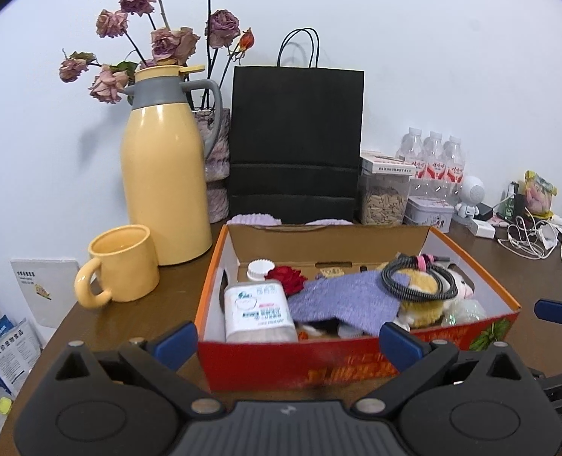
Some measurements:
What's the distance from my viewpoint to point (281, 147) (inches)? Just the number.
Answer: 20.8
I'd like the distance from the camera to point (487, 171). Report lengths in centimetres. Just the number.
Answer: 64.8
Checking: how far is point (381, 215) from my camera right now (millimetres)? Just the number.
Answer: 571
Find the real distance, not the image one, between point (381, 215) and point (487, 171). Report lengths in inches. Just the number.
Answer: 16.7
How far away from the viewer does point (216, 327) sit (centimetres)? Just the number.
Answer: 23.7
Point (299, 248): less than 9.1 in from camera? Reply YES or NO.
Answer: NO
